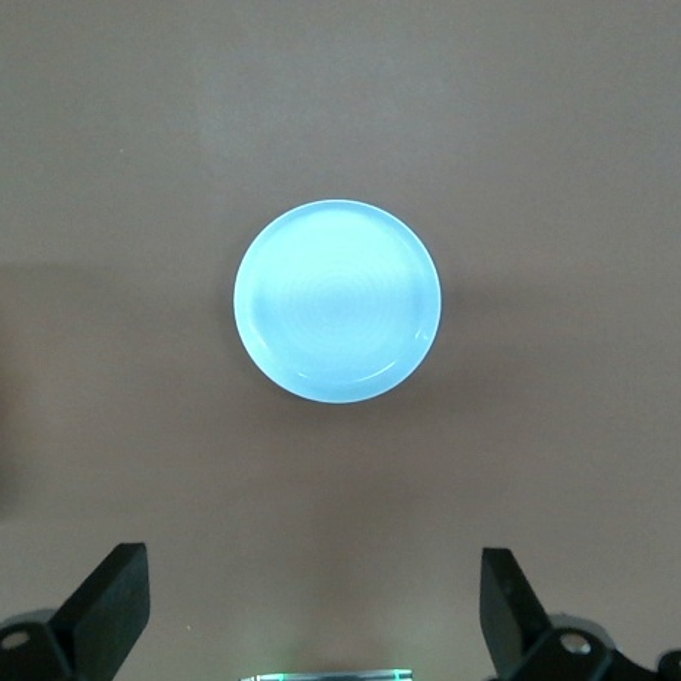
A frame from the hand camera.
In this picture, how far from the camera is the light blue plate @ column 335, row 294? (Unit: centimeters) The camera is separated from the light blue plate @ column 335, row 294 by 51.7 centimeters.
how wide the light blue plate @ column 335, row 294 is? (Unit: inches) For the light blue plate @ column 335, row 294, the width is 7.2 inches.
